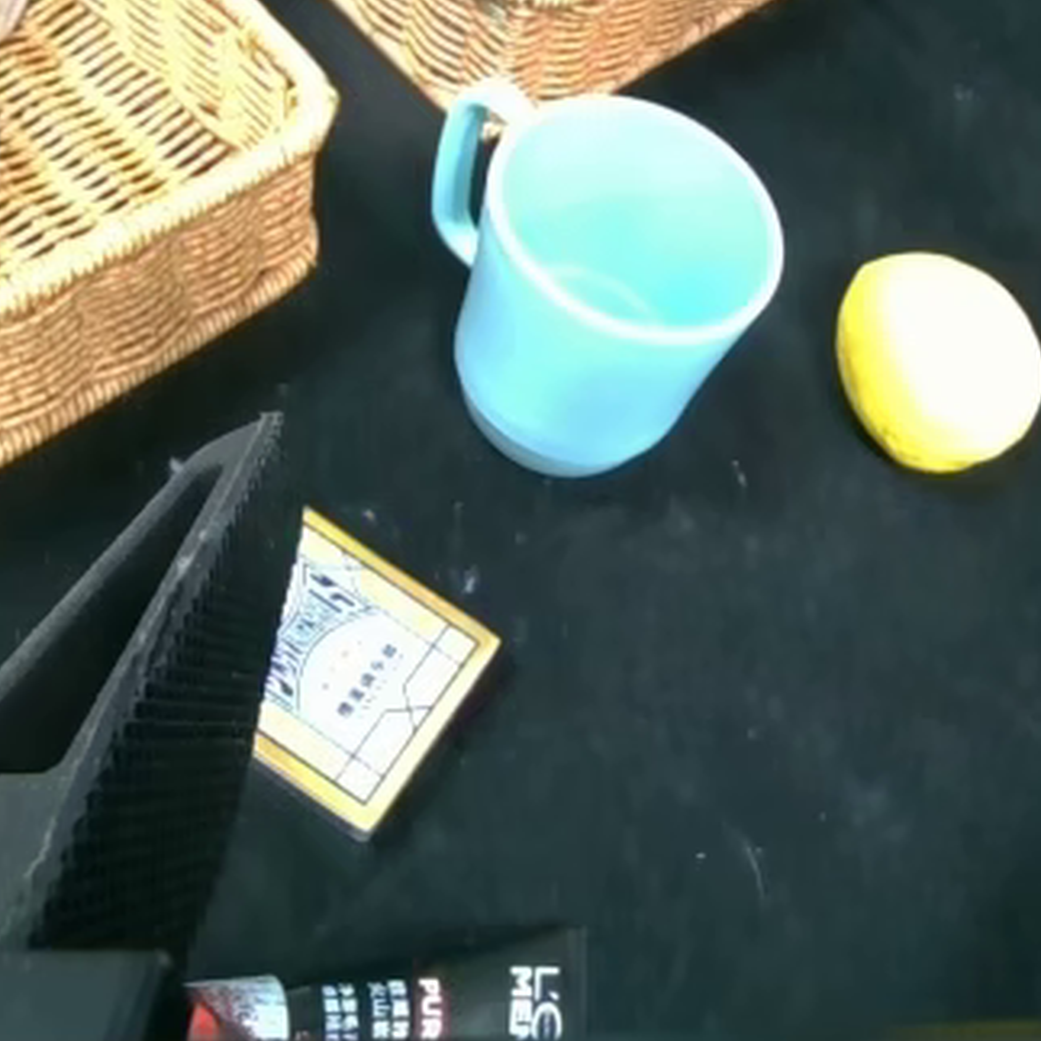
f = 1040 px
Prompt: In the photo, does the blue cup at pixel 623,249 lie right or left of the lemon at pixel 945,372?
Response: Left

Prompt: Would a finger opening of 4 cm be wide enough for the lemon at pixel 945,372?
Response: No

